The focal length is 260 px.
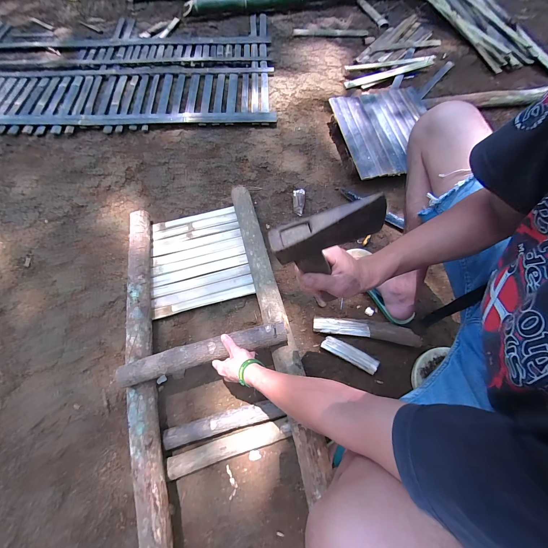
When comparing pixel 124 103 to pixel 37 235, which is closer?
pixel 37 235

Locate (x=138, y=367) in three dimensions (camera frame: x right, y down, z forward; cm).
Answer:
(-30.5, 21.1, 58.3)

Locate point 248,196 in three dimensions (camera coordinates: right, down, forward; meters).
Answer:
(-0.084, -0.257, 0.859)

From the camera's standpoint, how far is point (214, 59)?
124.3 cm

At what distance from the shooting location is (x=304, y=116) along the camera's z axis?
1088mm

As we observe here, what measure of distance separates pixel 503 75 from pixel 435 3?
59.2cm

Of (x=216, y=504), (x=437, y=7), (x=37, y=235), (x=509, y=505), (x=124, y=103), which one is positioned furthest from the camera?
(x=437, y=7)

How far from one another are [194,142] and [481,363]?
113.5 centimetres

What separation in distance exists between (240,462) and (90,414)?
407 millimetres

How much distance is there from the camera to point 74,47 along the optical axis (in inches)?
52.13

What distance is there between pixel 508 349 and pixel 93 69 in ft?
5.867

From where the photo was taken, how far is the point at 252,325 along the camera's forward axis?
2.495 ft

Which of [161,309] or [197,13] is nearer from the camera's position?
[161,309]

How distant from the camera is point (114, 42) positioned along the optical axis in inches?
51.94

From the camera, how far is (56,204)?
919 mm

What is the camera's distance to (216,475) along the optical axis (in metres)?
0.617

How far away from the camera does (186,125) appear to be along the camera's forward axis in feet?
3.496

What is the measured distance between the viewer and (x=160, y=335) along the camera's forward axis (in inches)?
29.35

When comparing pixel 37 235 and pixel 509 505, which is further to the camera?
pixel 37 235

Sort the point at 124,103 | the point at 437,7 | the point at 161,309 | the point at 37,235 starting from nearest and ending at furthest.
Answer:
1. the point at 161,309
2. the point at 37,235
3. the point at 124,103
4. the point at 437,7

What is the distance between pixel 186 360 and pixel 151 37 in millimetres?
1652

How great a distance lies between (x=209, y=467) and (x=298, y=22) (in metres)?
1.968

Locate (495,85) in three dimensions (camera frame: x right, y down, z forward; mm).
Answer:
(999, -848, 1167)
